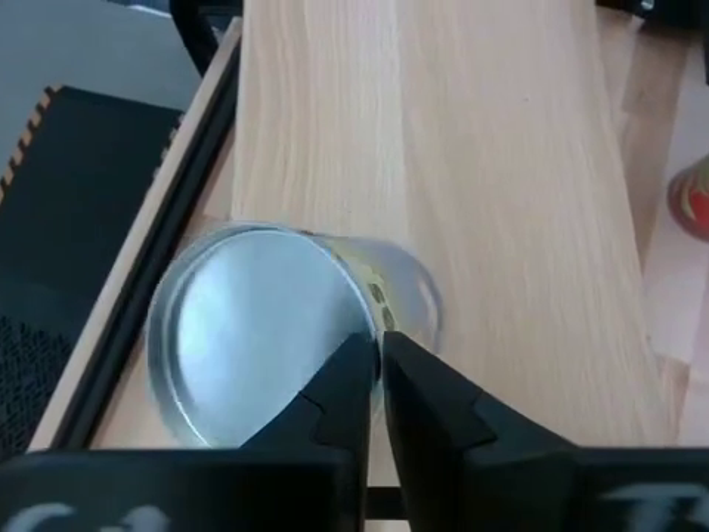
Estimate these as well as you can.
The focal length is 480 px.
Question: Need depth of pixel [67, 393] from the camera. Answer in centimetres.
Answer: Maybe 33.8 cm.

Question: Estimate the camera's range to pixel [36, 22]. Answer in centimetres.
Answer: 140.5 cm, roughly.

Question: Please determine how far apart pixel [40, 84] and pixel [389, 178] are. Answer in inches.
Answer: Looks like 60.5 in.

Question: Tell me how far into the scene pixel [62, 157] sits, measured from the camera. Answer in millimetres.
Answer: That's 1254 mm.

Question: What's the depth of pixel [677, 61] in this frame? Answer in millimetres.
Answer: The camera is 407 mm from pixel [677, 61].

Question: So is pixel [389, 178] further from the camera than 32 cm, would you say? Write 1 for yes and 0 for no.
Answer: 0

